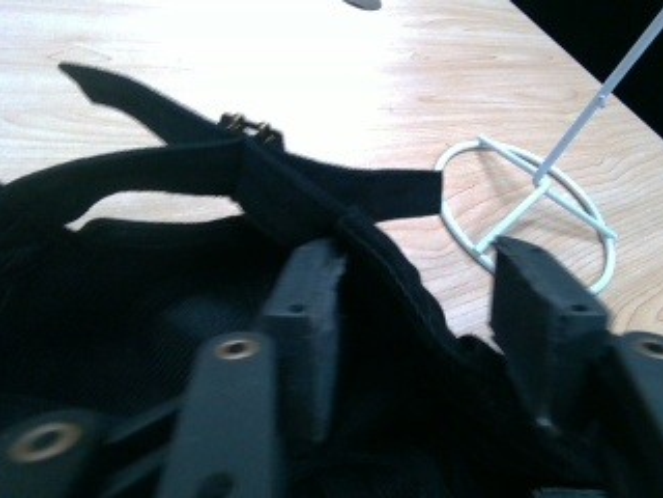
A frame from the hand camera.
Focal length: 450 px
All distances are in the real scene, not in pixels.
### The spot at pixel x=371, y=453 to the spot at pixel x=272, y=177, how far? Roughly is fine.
~3 in

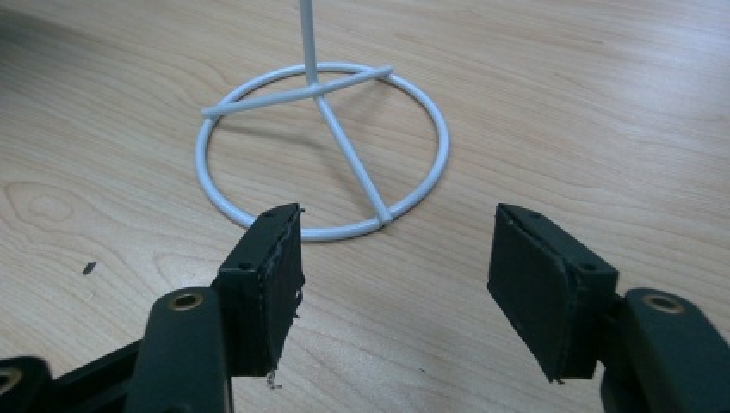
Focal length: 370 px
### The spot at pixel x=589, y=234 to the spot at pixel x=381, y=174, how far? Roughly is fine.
~4 in

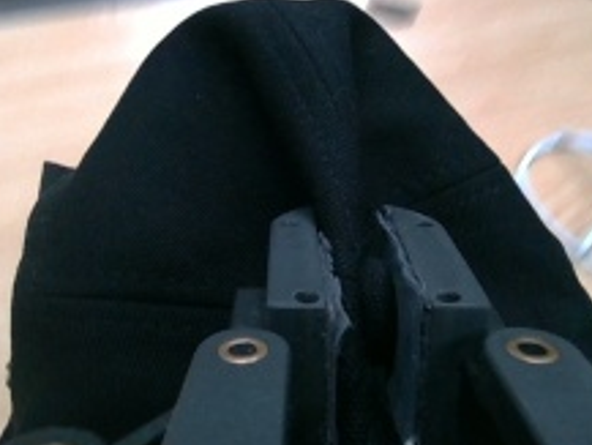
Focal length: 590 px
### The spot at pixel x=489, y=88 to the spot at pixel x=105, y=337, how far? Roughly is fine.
~16 in

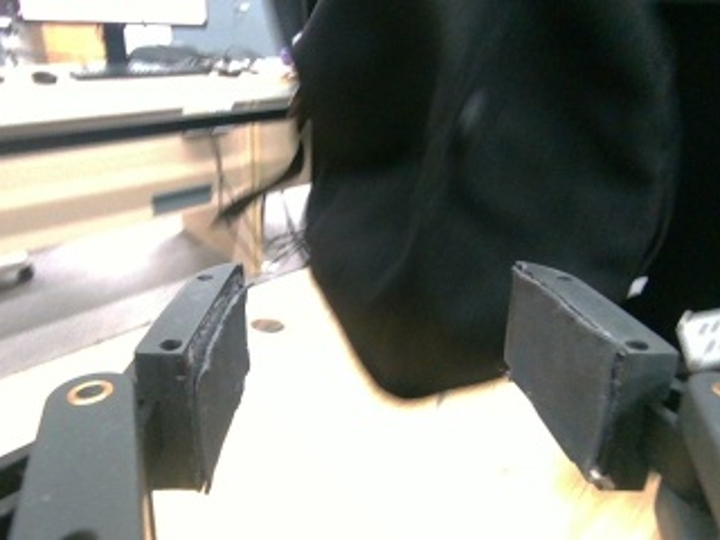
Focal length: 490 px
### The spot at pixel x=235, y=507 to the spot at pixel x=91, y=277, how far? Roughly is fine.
~64 in

